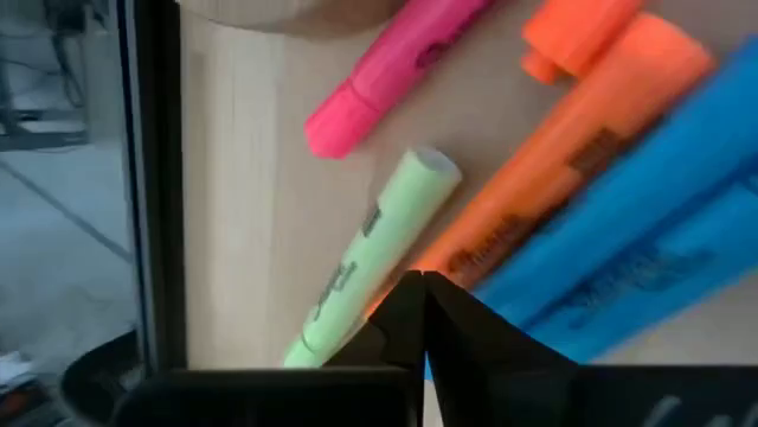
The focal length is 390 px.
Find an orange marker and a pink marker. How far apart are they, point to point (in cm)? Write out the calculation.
Orange marker: pixel (656, 61), depth ≈ 7.7 cm
Pink marker: pixel (430, 24), depth ≈ 9.8 cm
Difference in the image plane ≈ 4.7 cm
Depth difference = 9.8 - 7.7 = 2.1 cm
Distance = √(difference in the image plane² + depth difference²) = √(4.7² + 2.1²) = 5.1 cm
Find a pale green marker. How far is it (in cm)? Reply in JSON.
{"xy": [424, 179], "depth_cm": 10.9}
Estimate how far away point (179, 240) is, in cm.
20.6
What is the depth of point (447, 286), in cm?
9.3
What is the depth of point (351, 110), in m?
0.12
